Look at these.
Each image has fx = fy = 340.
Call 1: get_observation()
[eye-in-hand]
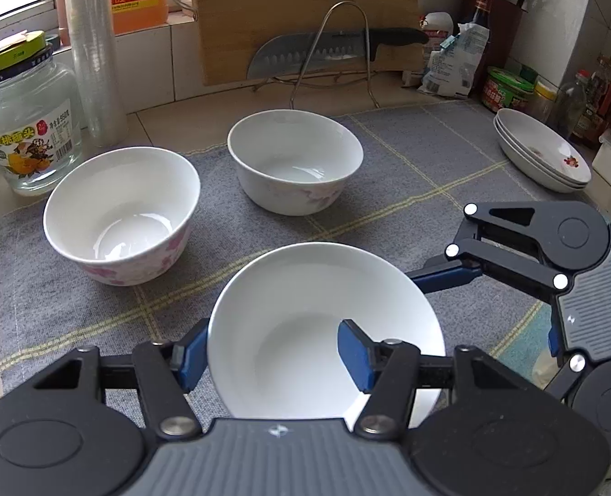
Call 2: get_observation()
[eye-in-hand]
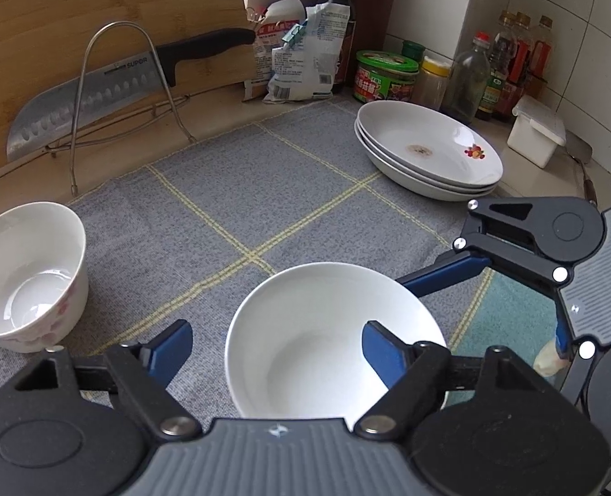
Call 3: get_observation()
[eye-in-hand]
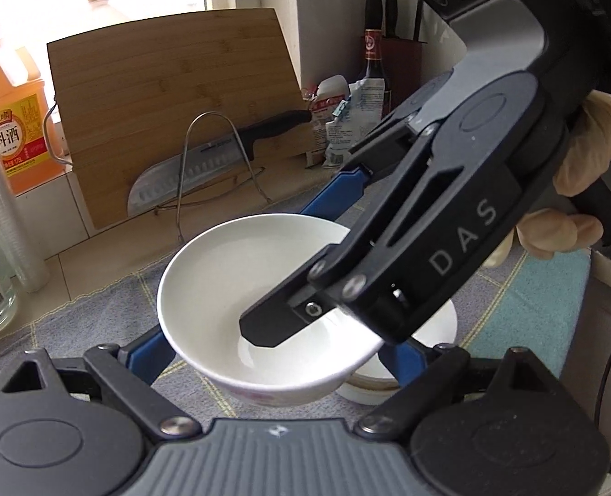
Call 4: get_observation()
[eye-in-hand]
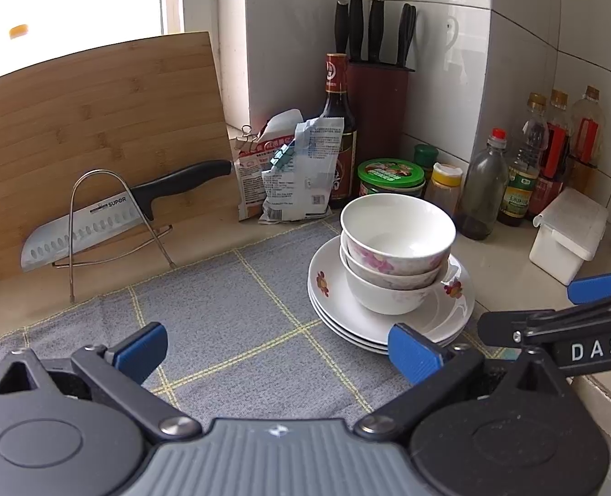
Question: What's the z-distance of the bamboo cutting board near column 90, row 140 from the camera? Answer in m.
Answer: about 0.329 m

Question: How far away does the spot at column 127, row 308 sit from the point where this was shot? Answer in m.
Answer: about 0.350 m

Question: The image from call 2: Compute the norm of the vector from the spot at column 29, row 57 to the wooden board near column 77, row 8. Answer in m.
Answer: about 0.066 m

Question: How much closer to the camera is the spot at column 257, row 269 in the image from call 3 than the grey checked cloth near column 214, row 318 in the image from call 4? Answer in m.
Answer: 0.164 m

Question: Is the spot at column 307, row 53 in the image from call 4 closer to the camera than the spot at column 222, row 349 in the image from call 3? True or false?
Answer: false

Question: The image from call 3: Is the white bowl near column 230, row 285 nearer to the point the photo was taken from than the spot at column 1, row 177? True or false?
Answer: true

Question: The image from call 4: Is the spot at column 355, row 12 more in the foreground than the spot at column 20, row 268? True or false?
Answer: false

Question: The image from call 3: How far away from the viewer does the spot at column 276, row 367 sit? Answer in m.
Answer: about 0.148 m

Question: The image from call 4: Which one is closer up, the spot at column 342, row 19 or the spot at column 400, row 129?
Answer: the spot at column 342, row 19

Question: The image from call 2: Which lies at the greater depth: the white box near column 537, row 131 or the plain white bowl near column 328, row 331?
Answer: the white box

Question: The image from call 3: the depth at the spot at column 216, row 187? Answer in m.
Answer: about 0.526 m

